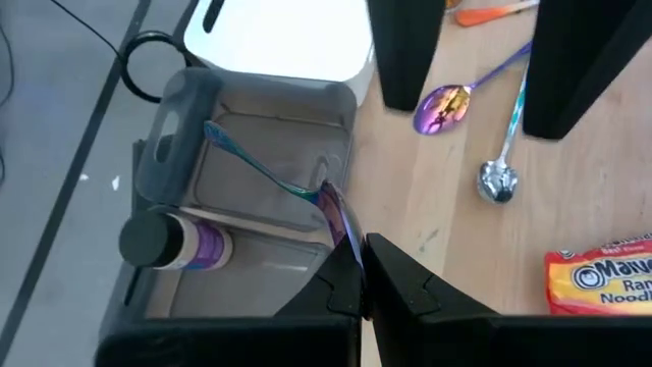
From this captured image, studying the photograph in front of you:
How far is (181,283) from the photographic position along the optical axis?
36.2 centimetres

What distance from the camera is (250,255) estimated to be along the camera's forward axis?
0.360 meters

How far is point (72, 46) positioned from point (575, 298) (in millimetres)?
2218

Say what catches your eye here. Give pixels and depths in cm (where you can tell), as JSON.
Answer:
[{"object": "shiny spoon", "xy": [219, 135]}, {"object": "gray tray", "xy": [255, 194], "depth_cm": 37.4}]

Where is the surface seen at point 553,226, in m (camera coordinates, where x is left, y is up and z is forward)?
(-0.215, -0.038, 0.313)

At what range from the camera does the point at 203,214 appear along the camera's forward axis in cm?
34.9

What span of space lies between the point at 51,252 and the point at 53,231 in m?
0.088

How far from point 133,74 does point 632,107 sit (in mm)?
1690

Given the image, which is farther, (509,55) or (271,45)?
(271,45)

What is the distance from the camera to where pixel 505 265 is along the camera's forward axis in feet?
1.026

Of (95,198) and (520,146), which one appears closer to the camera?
(520,146)

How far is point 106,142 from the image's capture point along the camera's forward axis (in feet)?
4.856

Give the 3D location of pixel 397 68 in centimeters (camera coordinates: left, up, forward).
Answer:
(-1.5, 2.6, 7.4)

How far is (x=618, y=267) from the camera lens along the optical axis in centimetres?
26.0

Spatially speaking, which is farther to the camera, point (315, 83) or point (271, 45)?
point (271, 45)

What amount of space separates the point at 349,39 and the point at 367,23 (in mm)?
23

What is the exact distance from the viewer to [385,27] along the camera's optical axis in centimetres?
7.3

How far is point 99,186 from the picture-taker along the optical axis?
143.1cm
